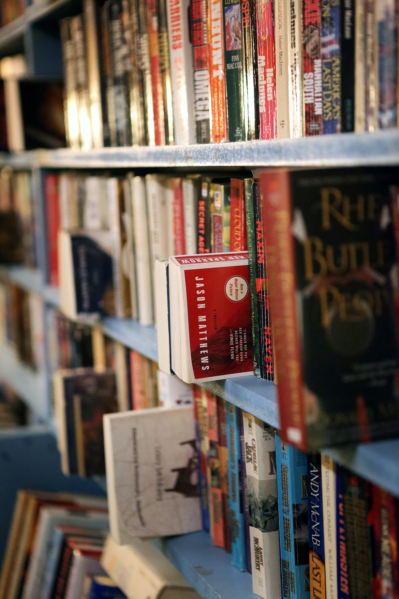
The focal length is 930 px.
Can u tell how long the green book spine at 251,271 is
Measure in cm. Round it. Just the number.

17

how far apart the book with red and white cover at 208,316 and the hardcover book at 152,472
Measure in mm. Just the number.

243

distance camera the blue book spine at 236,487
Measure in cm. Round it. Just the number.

89

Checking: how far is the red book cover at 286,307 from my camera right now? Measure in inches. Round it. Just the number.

26

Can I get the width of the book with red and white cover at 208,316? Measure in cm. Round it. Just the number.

11

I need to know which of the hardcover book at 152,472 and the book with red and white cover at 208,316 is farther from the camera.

hardcover book

